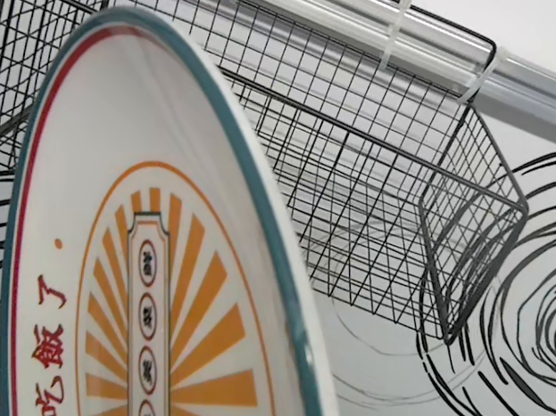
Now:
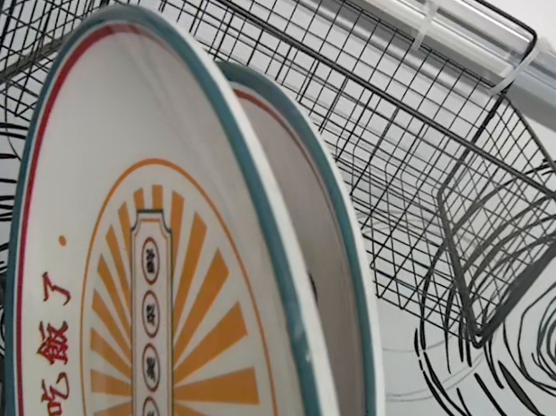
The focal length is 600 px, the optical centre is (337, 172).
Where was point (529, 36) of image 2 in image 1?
[489, 46]
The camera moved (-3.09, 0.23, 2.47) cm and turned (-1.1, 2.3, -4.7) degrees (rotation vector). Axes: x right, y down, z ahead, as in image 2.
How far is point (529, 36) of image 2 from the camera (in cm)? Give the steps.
Match in image 1: (489, 46)
Lens distortion: small, but non-square pixels can throw off triangulation
Estimated depth ≈ 38.7 cm
